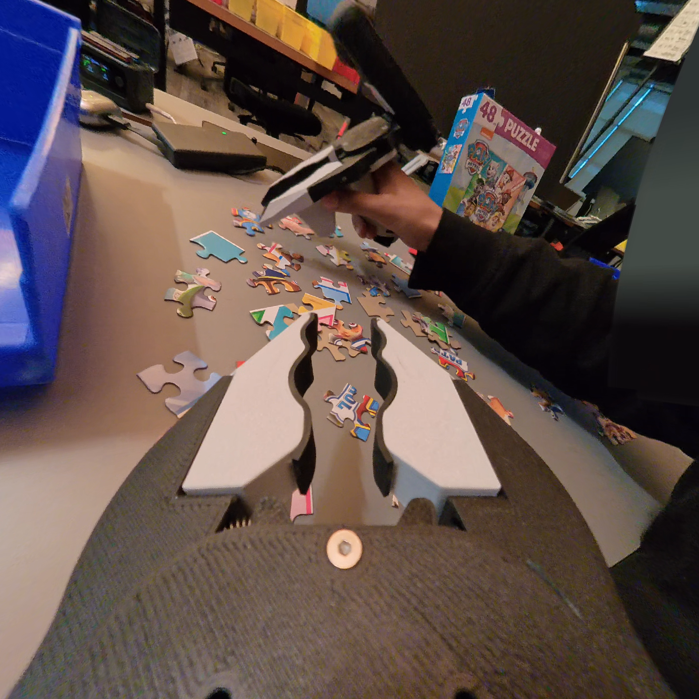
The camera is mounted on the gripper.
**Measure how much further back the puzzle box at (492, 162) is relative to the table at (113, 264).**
21.1 cm

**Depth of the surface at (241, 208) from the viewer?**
35.3 cm

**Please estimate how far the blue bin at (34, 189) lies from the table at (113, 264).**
14.1 cm

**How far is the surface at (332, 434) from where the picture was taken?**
20.5 cm

